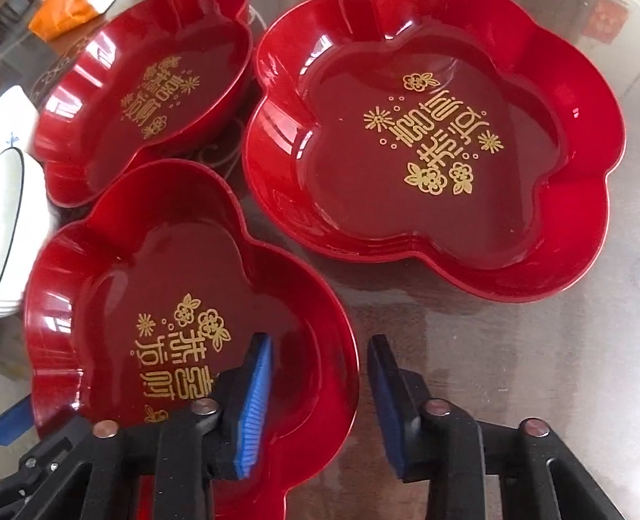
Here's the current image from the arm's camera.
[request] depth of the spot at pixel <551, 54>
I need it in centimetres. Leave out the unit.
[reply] 12.0
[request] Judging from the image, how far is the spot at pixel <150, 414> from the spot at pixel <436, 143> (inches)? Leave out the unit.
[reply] 7.8
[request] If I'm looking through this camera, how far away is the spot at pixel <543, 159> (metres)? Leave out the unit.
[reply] 0.136
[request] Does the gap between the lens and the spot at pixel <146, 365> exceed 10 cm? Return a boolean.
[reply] True
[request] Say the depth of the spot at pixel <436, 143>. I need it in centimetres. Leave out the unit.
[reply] 14.8
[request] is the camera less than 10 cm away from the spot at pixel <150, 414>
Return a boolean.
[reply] False
